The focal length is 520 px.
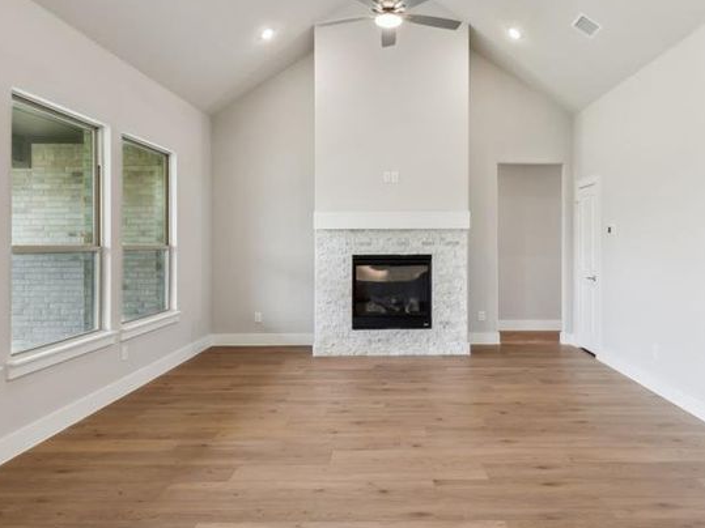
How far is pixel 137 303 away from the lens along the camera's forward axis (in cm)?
506

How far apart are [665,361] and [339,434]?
2708 mm

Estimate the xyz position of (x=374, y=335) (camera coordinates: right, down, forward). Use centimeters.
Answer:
(27, 78, 589)

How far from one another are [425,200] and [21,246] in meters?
3.79

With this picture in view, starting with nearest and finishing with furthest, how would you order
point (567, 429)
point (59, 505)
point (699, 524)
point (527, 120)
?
point (699, 524) < point (59, 505) < point (567, 429) < point (527, 120)

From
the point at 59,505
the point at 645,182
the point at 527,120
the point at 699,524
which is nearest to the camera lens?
the point at 699,524

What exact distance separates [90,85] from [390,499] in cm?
353

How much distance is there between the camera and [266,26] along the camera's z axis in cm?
516

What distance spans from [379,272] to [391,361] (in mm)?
1008

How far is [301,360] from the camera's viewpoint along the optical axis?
227 inches

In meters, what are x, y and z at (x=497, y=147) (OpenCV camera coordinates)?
(1.83, -1.47, 6.31)

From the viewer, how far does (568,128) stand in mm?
6239

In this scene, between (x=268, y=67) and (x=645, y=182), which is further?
(x=268, y=67)

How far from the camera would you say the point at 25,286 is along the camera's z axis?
137 inches

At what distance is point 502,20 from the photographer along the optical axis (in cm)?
502

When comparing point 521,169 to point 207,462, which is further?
point 521,169

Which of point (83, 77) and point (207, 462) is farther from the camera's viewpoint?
point (83, 77)

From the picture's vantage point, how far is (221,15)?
4561 millimetres

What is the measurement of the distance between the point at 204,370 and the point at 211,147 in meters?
2.76

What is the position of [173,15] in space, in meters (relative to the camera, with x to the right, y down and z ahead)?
(-1.42, -2.00, 4.19)

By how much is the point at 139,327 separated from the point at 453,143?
12.1 feet

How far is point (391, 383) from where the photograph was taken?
4748mm

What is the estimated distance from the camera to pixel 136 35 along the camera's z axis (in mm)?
4155
